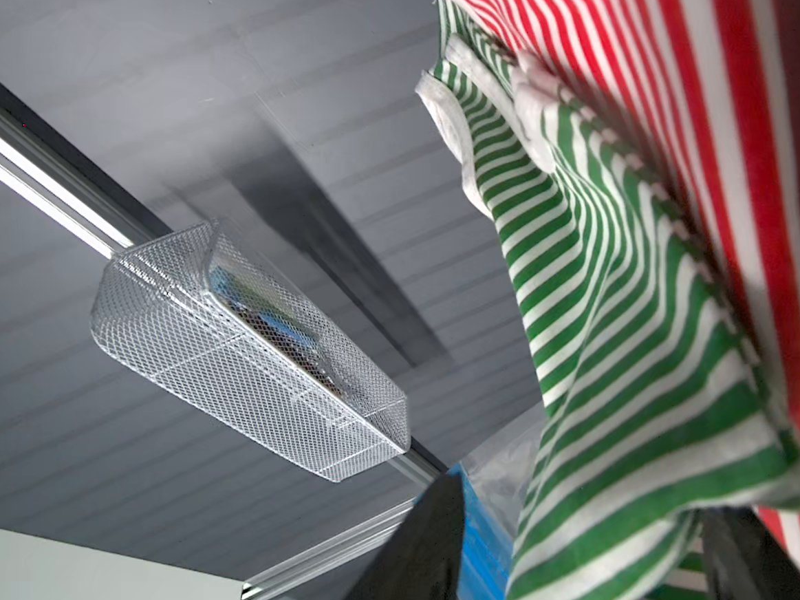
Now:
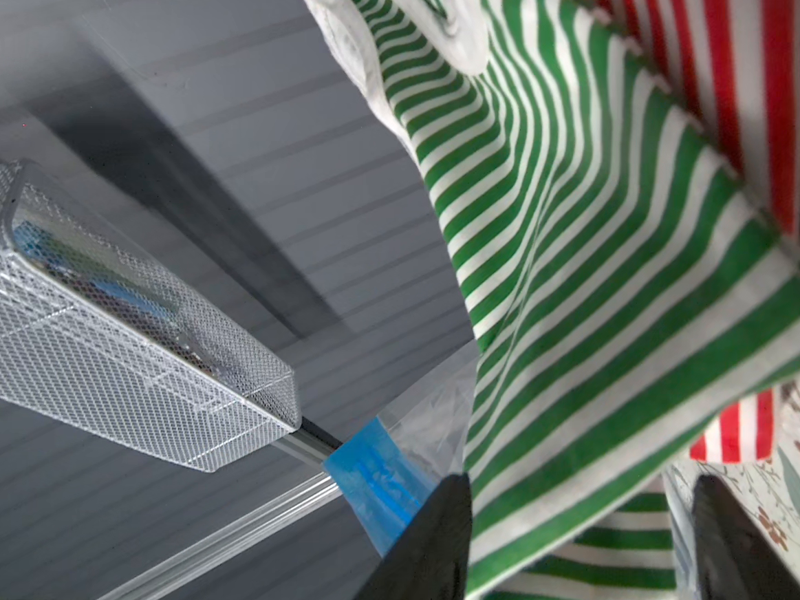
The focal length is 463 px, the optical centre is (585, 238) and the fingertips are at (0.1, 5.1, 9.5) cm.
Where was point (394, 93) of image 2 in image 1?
[483, 181]
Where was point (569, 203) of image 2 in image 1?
[616, 299]
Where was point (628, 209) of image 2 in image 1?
[655, 323]
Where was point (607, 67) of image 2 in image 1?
[640, 203]
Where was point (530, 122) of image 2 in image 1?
[593, 217]
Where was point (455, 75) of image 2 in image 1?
[534, 166]
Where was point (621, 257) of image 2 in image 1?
[642, 367]
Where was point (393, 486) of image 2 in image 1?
[470, 532]
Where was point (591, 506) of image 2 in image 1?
out of view
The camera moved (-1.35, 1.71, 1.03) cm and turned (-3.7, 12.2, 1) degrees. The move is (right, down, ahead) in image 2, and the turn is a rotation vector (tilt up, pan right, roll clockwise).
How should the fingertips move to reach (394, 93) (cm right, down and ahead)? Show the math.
Same point in image 1: (483, 181)
Lens distortion: small, but non-square pixels can throw off triangulation
Depth: about 18.0 cm
Right of the camera: about -7.4 cm
Down from the camera: about -5.2 cm
Offset = (right, down, depth) - fingertips = (-7.4, -5.2, 18.0) - (0.1, 5.1, 9.5) = (-7.5, -10.3, 8.5) cm
If I closed now, would that point be between the fingertips? no
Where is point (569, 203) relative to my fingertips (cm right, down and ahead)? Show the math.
Same point in image 1: (616, 299)
Lens distortion: small, but non-square pixels can throw off triangulation
Depth: about 11.5 cm
Right of the camera = (x - centre x) * depth / focal length = (569 - 585) * 11.5 / 463 = -0.4 cm
Down from the camera = (y - centre y) * depth / focal length = (203 - 238) * 11.5 / 463 = -0.9 cm
Offset = (right, down, depth) - fingertips = (-0.4, -0.9, 11.5) - (0.1, 5.1, 9.5) = (-0.5, -6.0, 2.0) cm
If I closed now, would that point be between the fingertips? no
